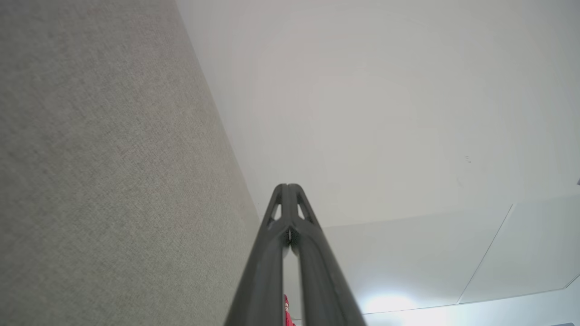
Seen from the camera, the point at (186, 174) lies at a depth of 25.2 centimeters.
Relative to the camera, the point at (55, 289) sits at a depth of 11.6 centimeters.
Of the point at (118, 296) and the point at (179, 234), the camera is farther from the point at (179, 234).
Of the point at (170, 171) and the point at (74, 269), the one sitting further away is the point at (170, 171).
